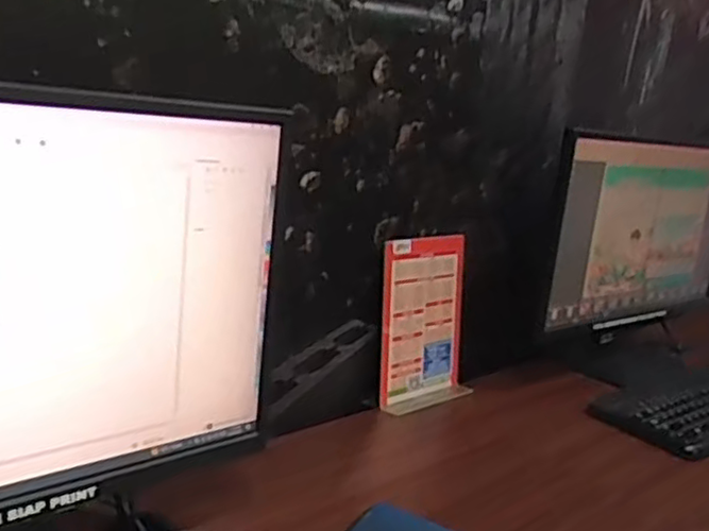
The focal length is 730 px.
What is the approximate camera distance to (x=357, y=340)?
0.90 meters

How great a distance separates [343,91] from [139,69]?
0.24 metres

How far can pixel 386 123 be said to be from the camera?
0.83 meters

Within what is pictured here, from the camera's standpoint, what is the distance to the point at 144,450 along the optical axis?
0.56 meters

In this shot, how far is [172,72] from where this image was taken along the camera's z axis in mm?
646

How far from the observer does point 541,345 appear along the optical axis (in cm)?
101.5

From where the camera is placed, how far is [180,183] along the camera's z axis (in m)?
0.53

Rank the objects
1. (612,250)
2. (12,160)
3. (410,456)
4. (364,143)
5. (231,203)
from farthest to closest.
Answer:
(612,250)
(410,456)
(364,143)
(231,203)
(12,160)

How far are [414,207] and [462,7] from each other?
0.25 metres

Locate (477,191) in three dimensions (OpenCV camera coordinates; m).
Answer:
(0.170, -0.102, 1.003)

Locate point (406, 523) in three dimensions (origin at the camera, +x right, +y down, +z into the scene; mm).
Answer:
(49, 241, 681)

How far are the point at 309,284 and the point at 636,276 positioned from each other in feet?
1.87

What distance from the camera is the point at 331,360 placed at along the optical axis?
34.66 inches

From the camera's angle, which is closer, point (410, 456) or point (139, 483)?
point (139, 483)

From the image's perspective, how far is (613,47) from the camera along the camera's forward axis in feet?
3.71

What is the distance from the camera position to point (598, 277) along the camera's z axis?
3.492 ft

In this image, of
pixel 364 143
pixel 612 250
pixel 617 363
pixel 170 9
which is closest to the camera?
pixel 170 9

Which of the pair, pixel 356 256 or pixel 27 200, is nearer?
pixel 27 200

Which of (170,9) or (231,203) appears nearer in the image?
(231,203)

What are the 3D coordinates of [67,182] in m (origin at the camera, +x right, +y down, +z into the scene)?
(-0.185, -0.054, 0.469)

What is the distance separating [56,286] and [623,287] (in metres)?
0.88

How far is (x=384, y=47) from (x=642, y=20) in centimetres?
58.3

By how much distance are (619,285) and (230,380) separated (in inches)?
28.19
